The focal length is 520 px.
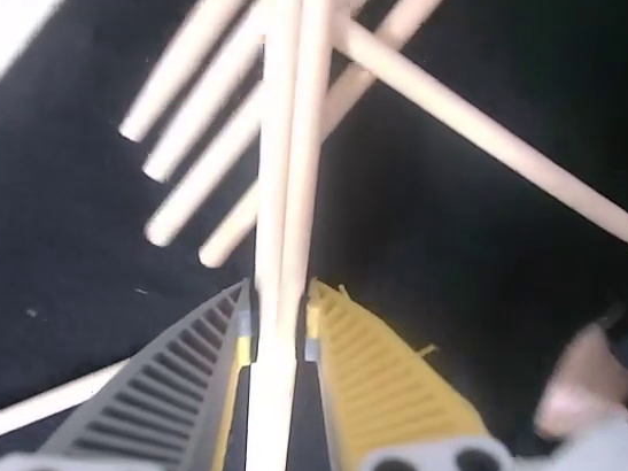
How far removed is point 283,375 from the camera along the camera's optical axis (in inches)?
5.38

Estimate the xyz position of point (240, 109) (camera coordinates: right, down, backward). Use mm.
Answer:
(-16, -28, -114)

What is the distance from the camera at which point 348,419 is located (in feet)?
0.295

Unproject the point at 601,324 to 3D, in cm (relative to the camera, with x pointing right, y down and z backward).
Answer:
(7.4, 2.3, -13.4)

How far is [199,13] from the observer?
0.107 meters

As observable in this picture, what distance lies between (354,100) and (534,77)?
38 mm

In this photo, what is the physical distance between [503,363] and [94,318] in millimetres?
110

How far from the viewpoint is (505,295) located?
13.2 centimetres

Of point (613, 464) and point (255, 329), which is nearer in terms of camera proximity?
point (255, 329)

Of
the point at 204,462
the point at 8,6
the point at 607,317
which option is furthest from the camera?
the point at 607,317

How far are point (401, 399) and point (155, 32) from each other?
88 mm

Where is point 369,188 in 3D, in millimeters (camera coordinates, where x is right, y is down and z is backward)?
(13, -11, -122)

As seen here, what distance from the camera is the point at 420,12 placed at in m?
0.104

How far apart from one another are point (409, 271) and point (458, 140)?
1.37 inches

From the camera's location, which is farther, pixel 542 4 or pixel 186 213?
pixel 186 213

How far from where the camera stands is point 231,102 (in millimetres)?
113

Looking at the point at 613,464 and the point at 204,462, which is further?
the point at 613,464

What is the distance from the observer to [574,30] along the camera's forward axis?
104 mm

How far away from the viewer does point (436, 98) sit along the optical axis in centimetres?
11.0

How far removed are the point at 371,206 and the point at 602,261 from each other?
5.7 cm

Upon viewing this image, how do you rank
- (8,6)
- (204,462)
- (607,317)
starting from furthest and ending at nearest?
(607,317)
(8,6)
(204,462)

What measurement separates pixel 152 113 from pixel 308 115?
0.037 meters

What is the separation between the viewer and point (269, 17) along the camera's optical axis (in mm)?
100
